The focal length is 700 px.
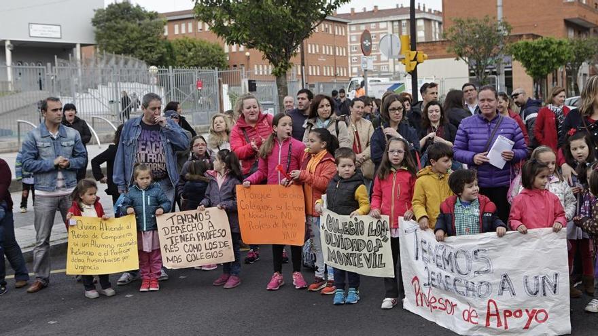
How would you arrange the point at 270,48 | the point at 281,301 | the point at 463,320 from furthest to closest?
the point at 270,48 → the point at 281,301 → the point at 463,320

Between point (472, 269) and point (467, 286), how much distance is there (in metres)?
0.15

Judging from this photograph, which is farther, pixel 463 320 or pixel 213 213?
pixel 213 213

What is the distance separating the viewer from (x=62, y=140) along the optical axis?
7801mm

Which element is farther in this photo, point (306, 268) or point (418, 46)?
point (418, 46)

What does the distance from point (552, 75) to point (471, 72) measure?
388 inches

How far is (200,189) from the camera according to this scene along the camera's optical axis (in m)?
8.62

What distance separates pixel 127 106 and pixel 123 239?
17.9 meters

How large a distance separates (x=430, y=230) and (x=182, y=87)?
72.2ft

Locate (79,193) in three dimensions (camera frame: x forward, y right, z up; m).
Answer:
(7.41, -2.33, -0.27)

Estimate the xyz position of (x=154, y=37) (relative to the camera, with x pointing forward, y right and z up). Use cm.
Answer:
(7925, -1639, 1481)

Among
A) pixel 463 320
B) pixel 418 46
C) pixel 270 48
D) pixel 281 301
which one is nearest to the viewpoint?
pixel 463 320

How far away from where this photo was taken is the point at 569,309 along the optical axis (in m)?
5.72

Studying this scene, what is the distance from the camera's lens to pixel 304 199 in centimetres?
731

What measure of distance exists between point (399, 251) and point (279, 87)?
45.3 ft

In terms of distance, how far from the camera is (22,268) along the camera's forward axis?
7773mm

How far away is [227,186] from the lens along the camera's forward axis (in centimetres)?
772

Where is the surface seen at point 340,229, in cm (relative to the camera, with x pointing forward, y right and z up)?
(671, 40, -59)

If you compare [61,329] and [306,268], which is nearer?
[61,329]

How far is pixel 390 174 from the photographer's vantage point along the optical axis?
651 cm

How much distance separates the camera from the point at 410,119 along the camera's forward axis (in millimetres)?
9312

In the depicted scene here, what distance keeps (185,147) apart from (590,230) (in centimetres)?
432

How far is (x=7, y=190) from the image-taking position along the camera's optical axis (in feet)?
25.0
